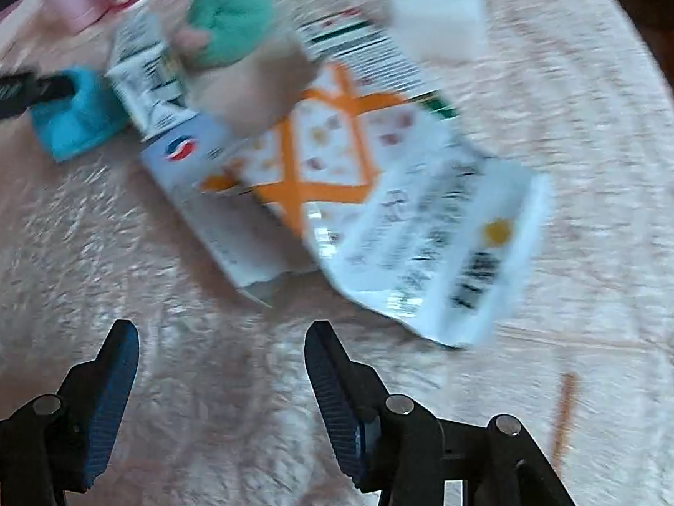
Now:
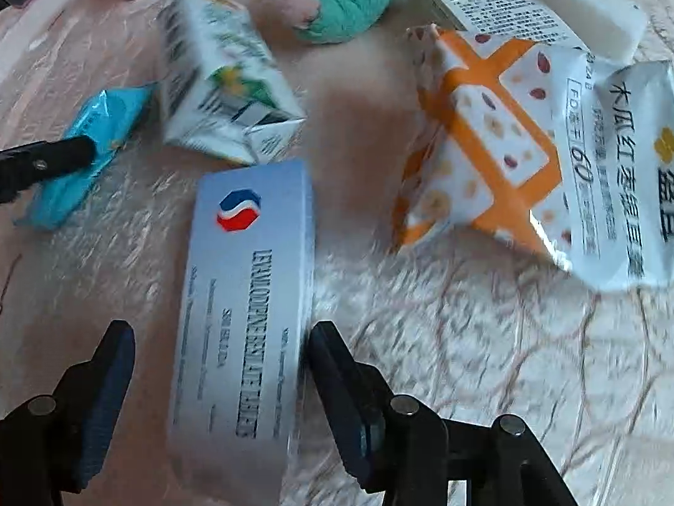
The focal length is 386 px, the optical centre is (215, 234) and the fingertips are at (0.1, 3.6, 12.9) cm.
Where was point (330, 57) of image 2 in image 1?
[219, 75]
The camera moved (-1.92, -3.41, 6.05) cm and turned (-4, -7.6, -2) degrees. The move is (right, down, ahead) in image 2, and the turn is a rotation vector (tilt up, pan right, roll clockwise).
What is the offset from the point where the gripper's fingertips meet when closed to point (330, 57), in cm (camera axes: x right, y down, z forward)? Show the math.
Match in image 1: (219, 75)
Lens distortion: too large to triangulate
Depth by eye ≈ 17.7 cm
Right of the camera ≈ 5.9 cm
Down from the camera ≈ -9.1 cm
From the fingertips = (right, down, depth) - fingertips = (5.9, -9.1, 17.7) - (0.1, 3.6, 12.9) = (5.8, -12.7, 4.8) cm
Would closing now pinch that exact spot? no
